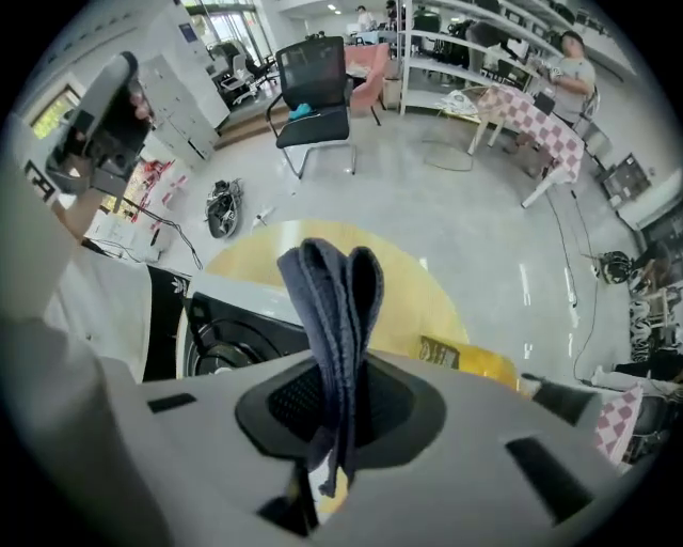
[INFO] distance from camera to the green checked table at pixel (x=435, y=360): Not found
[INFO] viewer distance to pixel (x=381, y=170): 121.0 cm
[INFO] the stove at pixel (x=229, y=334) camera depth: 15.9 cm
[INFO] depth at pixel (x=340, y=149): 135.3 cm
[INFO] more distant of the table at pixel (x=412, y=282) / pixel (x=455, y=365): The table at pixel (x=412, y=282)
